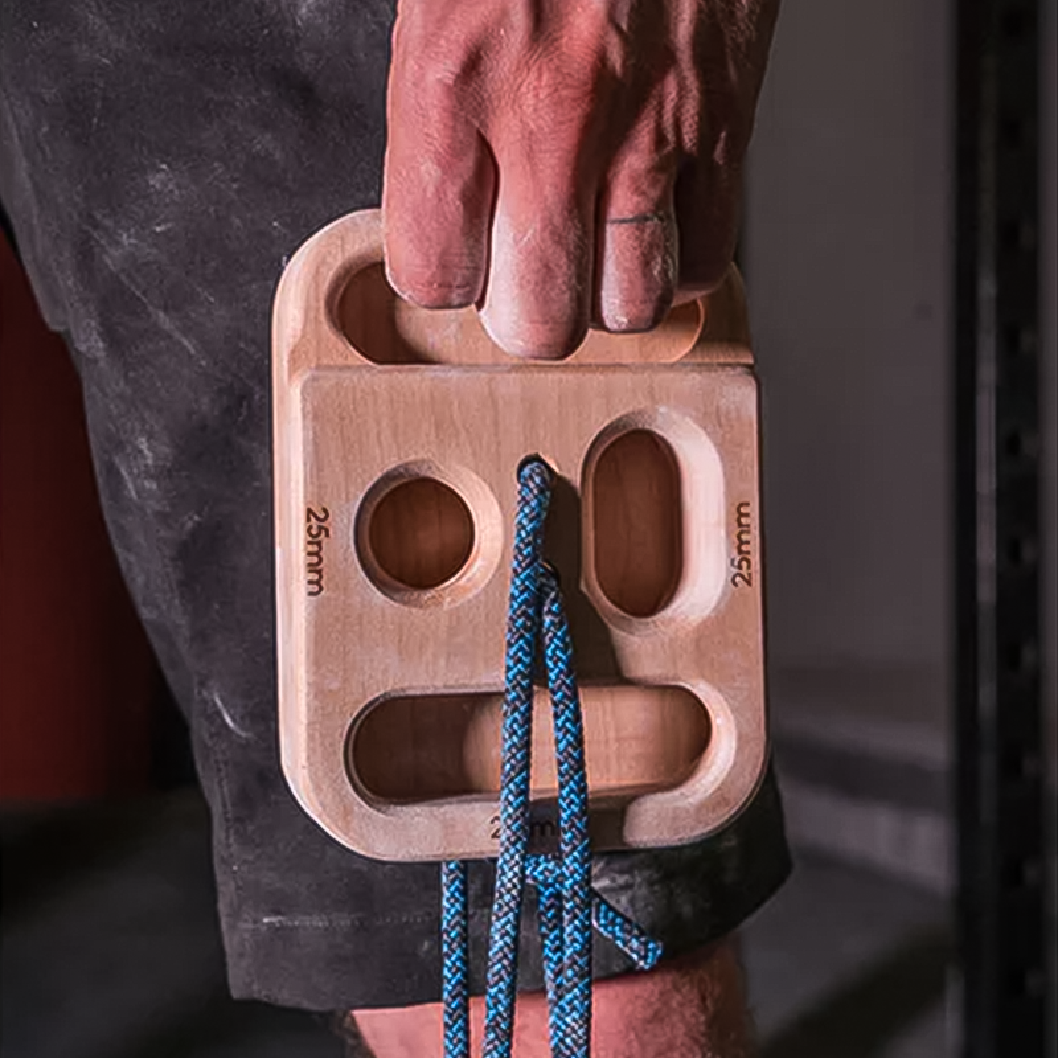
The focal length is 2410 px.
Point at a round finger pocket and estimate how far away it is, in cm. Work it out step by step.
Pixel: (427, 533)
Opposite edges: (356, 530), (500, 537)
Span in the image = √((500 − 356)² + (537 − 530)²) = 144 px
True span ≈ 3.0 cm
Depth = focal length × true span / span in the image = 2410 × 3.0 / 144 = 50.2 cm
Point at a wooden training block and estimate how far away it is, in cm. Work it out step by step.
Pixel: (448, 544)
Opposite edges: (359, 216), (634, 845)
Span in the image = √((634 − 359)² + (845 − 216)²) = 686 px
True span ≈ 14.2 cm
Depth = focal length × true span / span in the image = 2410 × 14.2 / 686 = 49.9 cm
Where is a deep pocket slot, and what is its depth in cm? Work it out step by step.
Pixel: (472, 742)
Opposite edges: (348, 753), (708, 734)
Span in the image = √((708 − 348)² + (753 − 734)²) = 361 px
True span ≈ 7.7 cm
Depth = focal length × true span / span in the image = 2410 × 7.7 / 361 = 51.4 cm
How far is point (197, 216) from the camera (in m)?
0.55
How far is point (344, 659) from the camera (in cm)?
48.4
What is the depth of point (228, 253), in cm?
54.9
